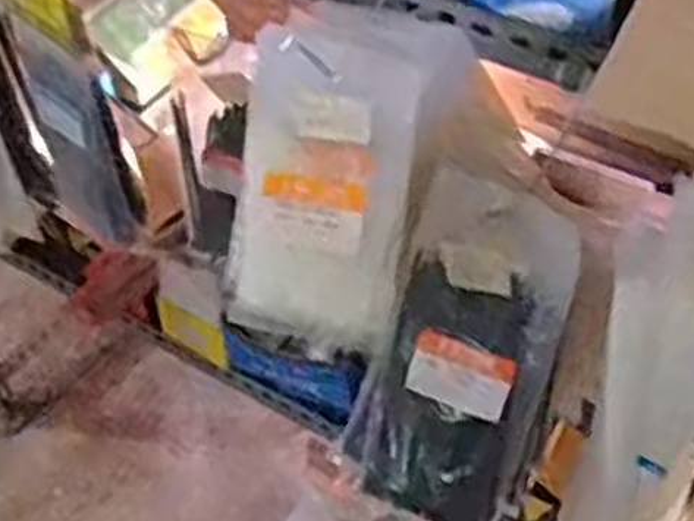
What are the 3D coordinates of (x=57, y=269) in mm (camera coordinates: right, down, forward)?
(-310, 10, 1222)

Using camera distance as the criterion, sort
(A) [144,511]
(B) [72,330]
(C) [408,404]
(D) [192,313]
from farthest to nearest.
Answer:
(B) [72,330]
(A) [144,511]
(D) [192,313]
(C) [408,404]

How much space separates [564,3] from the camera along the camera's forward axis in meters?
0.627

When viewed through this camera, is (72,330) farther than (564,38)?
Yes

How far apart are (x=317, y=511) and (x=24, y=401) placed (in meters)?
0.584

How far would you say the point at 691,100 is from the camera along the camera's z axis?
0.595 metres

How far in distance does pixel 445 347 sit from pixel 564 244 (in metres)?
0.097

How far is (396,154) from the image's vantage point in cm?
64.9

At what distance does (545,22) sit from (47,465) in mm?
1384

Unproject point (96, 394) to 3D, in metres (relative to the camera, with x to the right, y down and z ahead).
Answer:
(-0.406, 0.216, 1.835)

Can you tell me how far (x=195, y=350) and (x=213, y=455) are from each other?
0.579 metres

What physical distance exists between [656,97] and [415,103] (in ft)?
0.435

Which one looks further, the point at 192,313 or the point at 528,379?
the point at 192,313

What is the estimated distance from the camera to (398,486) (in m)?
0.697

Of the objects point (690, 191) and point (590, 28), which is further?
point (590, 28)

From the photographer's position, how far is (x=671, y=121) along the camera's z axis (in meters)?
0.594

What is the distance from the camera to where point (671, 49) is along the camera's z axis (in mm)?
597

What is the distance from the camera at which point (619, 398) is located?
627 mm

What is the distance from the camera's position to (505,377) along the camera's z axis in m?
0.665

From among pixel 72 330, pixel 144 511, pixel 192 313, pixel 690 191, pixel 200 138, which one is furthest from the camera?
pixel 72 330

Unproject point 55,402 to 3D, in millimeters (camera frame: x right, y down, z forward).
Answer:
(-469, 229, 1824)

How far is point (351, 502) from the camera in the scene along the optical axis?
1478 millimetres

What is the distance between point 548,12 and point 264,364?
578mm
